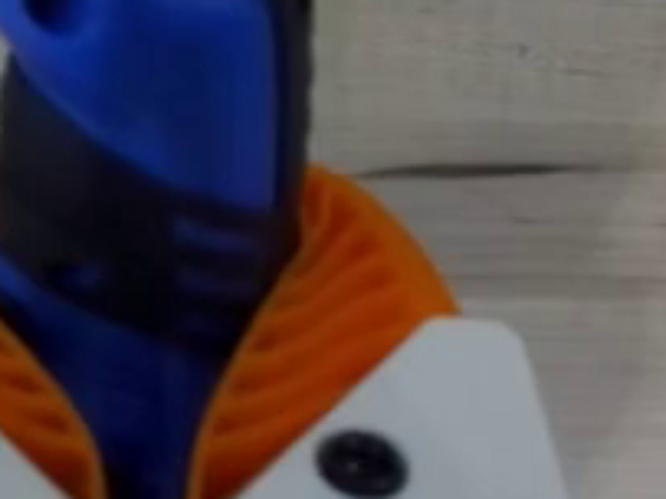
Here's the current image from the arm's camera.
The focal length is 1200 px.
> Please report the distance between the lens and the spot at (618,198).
Estimated at 34.1 centimetres.
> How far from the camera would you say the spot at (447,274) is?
About 34.0 centimetres from the camera.
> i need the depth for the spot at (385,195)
Its depth is about 32.8 centimetres.
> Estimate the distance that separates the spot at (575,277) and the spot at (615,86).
I get 5.3 centimetres.
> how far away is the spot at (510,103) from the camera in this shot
Maybe 32.7 centimetres.
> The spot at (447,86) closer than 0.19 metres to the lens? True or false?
false
